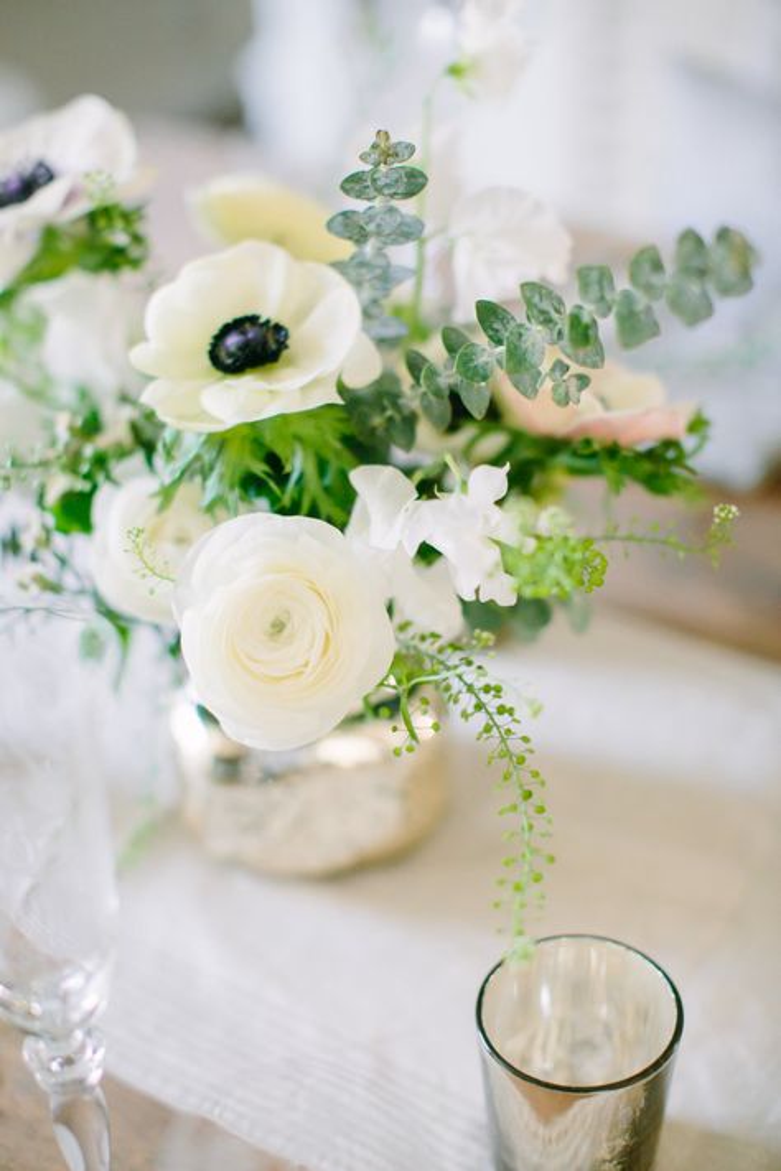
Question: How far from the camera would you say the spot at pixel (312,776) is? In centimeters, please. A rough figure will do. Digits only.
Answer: 70

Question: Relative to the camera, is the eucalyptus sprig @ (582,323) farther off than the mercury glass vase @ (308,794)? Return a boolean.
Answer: false

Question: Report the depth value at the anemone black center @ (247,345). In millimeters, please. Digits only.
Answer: 590

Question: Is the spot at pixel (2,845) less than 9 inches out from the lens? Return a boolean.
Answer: false

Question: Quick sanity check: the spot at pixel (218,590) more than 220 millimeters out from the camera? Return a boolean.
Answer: true

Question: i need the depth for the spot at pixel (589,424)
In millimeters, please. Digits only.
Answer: 634

